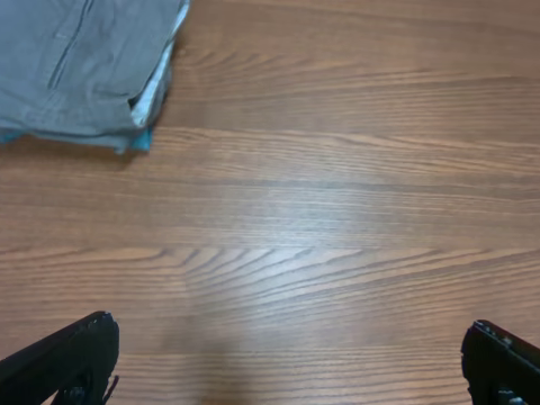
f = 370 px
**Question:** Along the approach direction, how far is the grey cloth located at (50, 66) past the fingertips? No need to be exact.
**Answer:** about 35 centimeters

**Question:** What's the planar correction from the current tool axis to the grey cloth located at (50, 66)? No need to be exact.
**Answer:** 27 centimeters left, then 3 centimeters up

